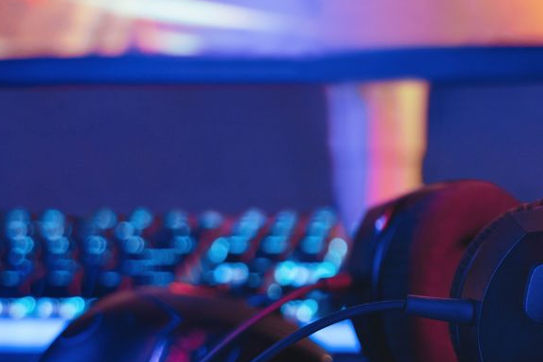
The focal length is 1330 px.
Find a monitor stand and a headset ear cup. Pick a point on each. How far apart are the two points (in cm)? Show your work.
Monitor stand: at (375, 142), depth ≈ 78.9 cm
Headset ear cup: at (423, 270), depth ≈ 52.7 cm
Offset across the image ≈ 4.3 cm
Depth offset = 78.9 − 52.7 = 26.2 cm
Total distance = √(offset across the image² + depth offset²) = √(4.3² + 26.2²) = 26.6 cm
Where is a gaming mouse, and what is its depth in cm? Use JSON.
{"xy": [164, 351], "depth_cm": 52.2}
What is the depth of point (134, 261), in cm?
66.0
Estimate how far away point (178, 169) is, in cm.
96.3
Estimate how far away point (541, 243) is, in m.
0.436
